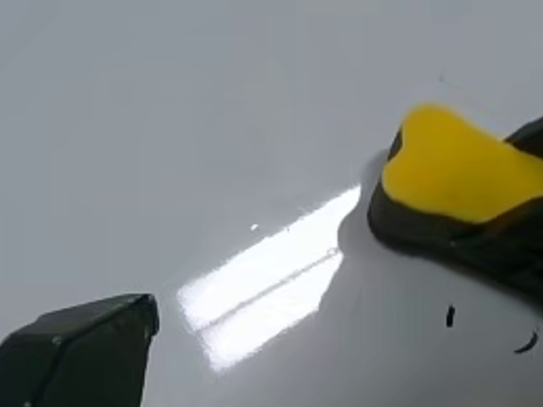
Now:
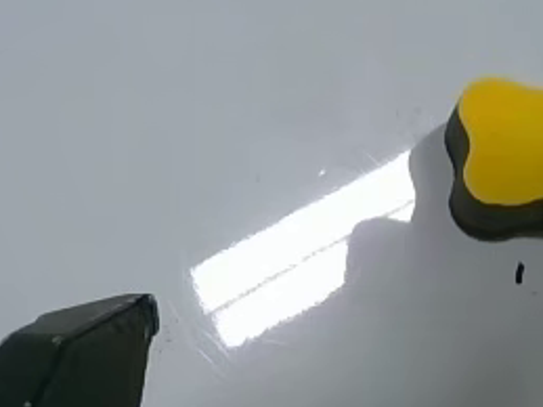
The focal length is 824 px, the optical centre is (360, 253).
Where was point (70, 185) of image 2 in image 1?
[7, 252]
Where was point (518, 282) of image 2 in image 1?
[449, 324]
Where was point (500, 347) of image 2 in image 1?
[429, 392]
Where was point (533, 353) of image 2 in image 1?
[462, 396]
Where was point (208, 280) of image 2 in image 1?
hidden
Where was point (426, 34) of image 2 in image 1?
[357, 88]
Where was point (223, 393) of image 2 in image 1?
out of view
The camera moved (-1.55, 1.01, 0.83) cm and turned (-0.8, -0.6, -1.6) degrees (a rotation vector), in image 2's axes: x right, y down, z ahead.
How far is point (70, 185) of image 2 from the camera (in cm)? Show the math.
Match in image 1: (7, 252)
Lens distortion: small
With the camera's turn undone = (7, 252) rotated by (0.8, 0.6, 1.6) degrees = (17, 231)
Disparity in x = 17 − 70 = -53 px
Pixels from centre = 17 − 360 = -343 px
Depth = (focal length × move right − pixels from centre × move ahead) / disparity = (824 × (-1.55) − (-343) × 0.83) / (-53) = (-1277.2 − (-284.69)) / (-53) = -992.51 / (-53) = 18.7 cm
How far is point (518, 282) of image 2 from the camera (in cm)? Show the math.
Match in image 1: (449, 324)
Lens distortion: small
With the camera's turn undone = (449, 324) rotated by (0.8, 0.6, 1.6) degrees = (456, 315)
Disparity in x = 456 − 518 = -62 px
Pixels from centre = 456 − 360 = 96 px
Depth = (focal length × move right − pixels from centre × move ahead) / disparity = (824 × (-1.55) − 96 × 0.83) / (-62) = (-1277.2 − 79.68) / (-62) = -1356.88 / (-62) = 21.9 cm
